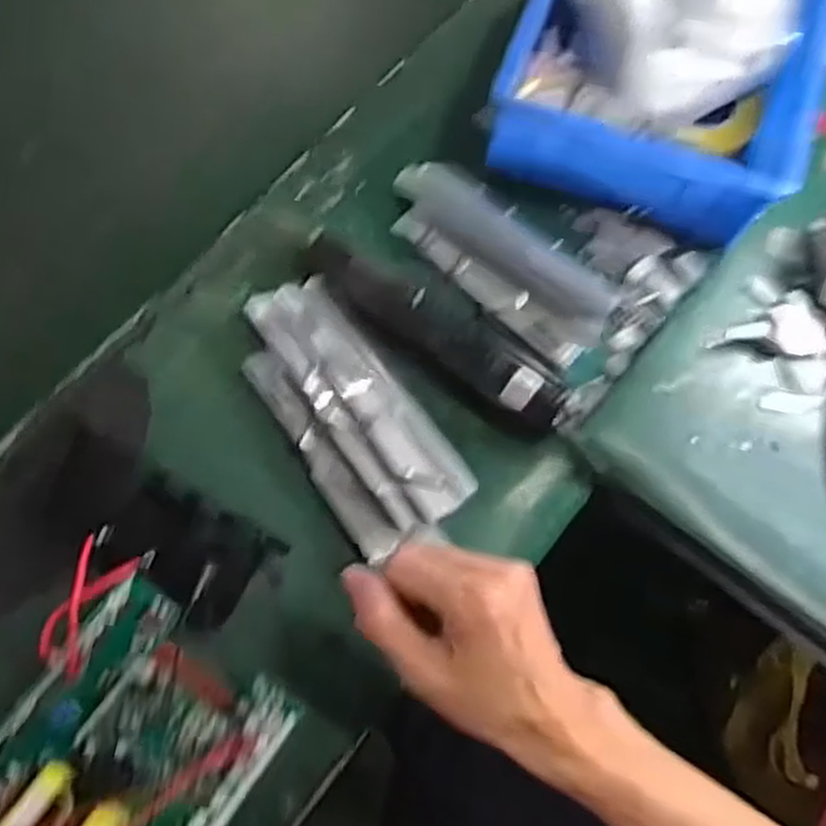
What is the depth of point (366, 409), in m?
0.512
